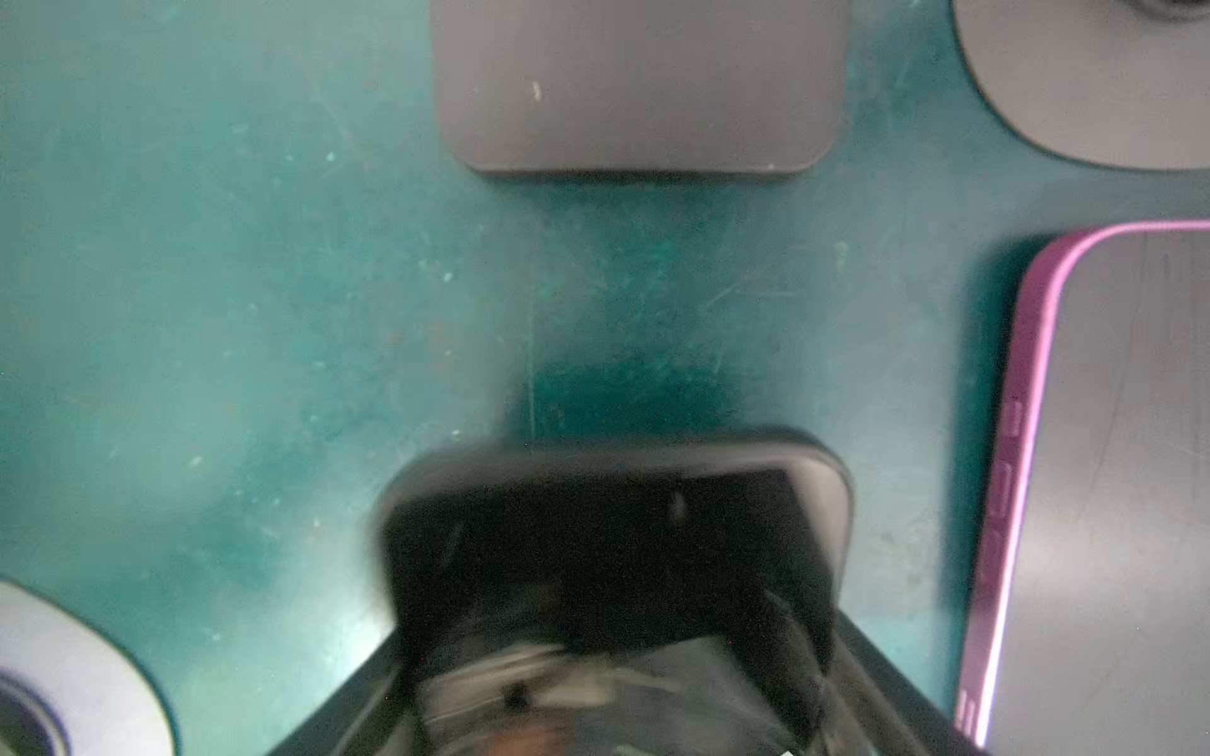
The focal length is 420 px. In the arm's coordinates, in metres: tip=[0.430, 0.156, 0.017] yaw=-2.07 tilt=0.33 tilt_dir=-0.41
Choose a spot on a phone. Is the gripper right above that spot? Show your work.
Phone: at (1086, 654)
Spot straight below the gripper: (609, 609)
Error right in the image ≈ 0.110 m
Error up in the image ≈ -0.010 m
Image right, in the arm's axes = (cos(yaw), sin(yaw)) = (cos(-2.07), sin(-2.07)) = (-0.479, -0.878)
Image up, in the arm's axes = (-sin(yaw), cos(yaw)) = (0.878, -0.479)
Move = error right × image right + error up × image up = 0.110 × (-0.479, -0.878) + (-0.010) × (0.878, -0.479) = (-0.061, -0.092) m
Target = tip + move = (0.430, 0.156) + (-0.061, -0.092) = (0.369, 0.064) m
Length of the move = √((-0.061)² + (-0.092)²) = 0.110 m
Lined up (within 0.02 m)? 0.110 ≥ 0.02, so no
